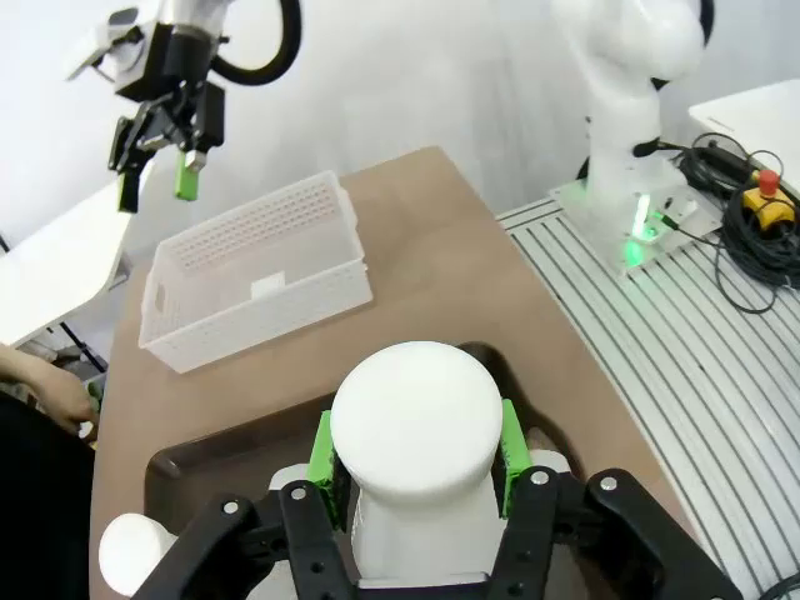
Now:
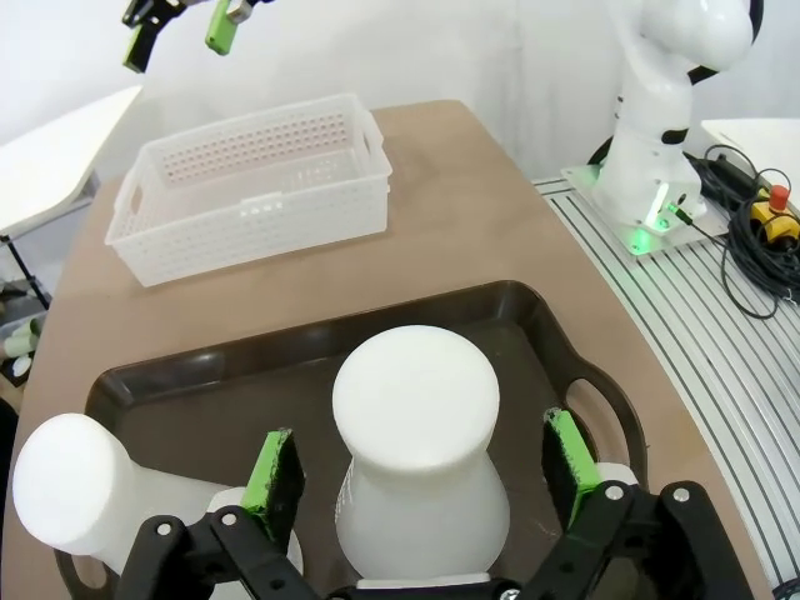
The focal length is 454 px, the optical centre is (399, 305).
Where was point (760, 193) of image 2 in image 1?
[753, 176]
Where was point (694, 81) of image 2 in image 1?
[658, 87]
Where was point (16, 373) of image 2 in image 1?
[81, 434]
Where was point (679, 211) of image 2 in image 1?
[665, 218]
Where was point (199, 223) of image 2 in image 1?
[213, 321]
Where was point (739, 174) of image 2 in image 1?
[731, 158]
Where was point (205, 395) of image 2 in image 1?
[237, 462]
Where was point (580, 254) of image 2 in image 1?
[546, 297]
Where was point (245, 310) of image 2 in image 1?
[262, 387]
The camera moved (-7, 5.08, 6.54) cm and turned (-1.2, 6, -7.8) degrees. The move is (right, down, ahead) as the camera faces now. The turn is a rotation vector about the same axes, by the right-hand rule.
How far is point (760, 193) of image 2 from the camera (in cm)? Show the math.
Same point in image 1: (753, 176)
Lens distortion: too large to triangulate
Depth by eye ≈ 71.3 cm
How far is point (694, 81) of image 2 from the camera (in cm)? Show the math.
Same point in image 1: (658, 87)
Lens distortion: too large to triangulate
Depth by eye ≈ 54.3 cm
